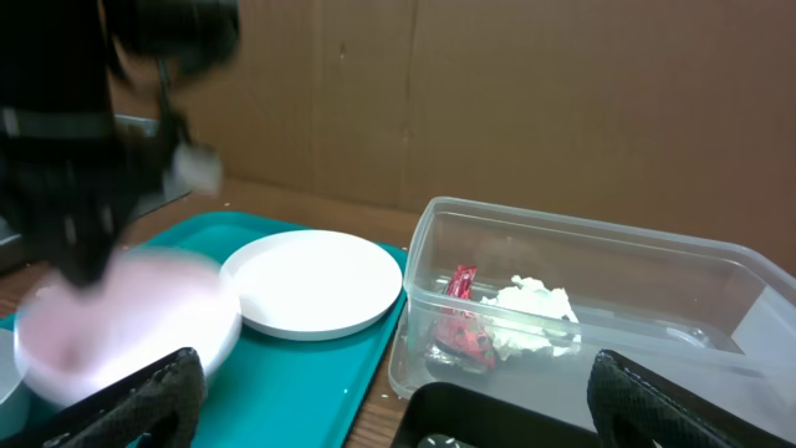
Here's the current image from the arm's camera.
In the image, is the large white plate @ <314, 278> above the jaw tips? Yes.
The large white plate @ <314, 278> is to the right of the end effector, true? No.
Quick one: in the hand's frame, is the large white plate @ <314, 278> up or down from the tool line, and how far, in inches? 6.5 inches down.
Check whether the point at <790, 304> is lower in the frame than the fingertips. No.
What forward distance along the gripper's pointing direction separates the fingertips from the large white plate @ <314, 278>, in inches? 11.9 inches.
